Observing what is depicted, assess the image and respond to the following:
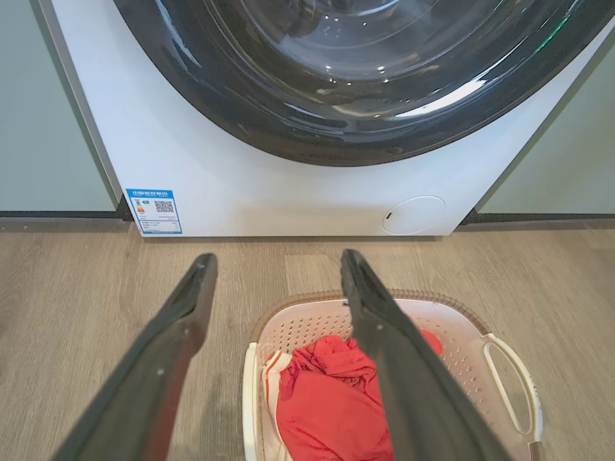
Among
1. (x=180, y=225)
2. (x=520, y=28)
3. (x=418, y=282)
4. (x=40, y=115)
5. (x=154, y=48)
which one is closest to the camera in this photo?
(x=154, y=48)

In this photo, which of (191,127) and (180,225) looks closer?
(191,127)

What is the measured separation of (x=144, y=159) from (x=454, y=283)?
58.6cm

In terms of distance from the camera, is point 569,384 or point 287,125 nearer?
point 287,125

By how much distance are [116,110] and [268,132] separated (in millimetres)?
180

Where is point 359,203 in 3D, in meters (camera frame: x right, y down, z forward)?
(0.088, -0.045, 0.540)

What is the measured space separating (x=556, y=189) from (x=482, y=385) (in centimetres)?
43.8

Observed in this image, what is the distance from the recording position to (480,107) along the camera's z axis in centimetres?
36.7

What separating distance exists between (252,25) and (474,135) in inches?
13.01

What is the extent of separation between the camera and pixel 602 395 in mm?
533

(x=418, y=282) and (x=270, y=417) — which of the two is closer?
(x=270, y=417)

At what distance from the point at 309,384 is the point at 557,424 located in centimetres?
40.5

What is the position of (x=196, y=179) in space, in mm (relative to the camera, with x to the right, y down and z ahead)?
(-162, -75, 448)

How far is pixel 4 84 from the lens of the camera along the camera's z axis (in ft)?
1.021

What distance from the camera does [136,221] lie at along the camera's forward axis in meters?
0.507

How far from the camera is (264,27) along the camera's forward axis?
0.310 m

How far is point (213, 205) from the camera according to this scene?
49.9cm

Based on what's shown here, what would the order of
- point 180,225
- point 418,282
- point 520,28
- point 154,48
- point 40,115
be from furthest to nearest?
point 418,282
point 180,225
point 40,115
point 520,28
point 154,48

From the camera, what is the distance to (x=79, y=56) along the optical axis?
29.4cm

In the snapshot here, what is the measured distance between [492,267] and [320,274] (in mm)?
368

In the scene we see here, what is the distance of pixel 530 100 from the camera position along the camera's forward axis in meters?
0.416

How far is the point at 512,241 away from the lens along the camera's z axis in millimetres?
733

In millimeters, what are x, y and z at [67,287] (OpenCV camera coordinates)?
(-403, 97, 498)
